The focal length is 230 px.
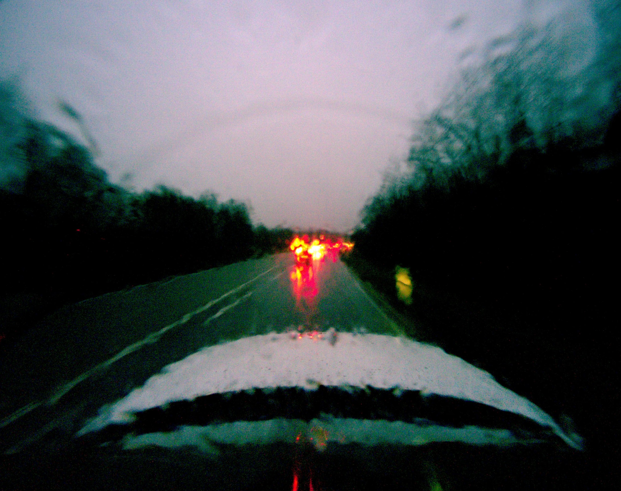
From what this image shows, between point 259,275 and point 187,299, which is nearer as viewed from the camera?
point 187,299

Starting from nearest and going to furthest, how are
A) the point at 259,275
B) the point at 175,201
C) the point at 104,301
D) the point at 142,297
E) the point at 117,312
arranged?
1. the point at 117,312
2. the point at 104,301
3. the point at 142,297
4. the point at 259,275
5. the point at 175,201

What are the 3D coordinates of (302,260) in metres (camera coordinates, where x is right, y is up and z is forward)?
(-1.08, -1.42, 21.02)

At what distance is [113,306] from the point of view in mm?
5986

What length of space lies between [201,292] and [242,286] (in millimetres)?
1565

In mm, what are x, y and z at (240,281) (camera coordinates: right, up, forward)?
(-3162, -1577, 9875)

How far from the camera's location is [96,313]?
532 cm

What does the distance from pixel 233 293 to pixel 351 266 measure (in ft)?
33.7

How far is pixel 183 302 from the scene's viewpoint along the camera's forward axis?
253 inches

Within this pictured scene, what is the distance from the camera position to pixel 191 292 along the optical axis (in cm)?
775

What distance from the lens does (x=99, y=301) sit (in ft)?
21.4

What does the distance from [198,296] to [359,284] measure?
18.6 feet

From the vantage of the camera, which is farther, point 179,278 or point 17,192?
point 17,192

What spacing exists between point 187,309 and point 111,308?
193 cm

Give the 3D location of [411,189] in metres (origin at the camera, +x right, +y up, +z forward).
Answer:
(9.20, 5.07, 22.01)

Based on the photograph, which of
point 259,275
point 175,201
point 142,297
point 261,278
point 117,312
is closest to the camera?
point 117,312

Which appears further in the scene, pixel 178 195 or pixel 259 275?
pixel 178 195

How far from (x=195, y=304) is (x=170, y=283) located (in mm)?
4287

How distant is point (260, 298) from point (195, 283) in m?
4.14

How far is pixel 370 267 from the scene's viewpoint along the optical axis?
15721mm

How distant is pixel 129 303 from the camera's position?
632 centimetres

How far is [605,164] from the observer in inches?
490

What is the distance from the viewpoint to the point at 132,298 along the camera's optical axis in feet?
22.3
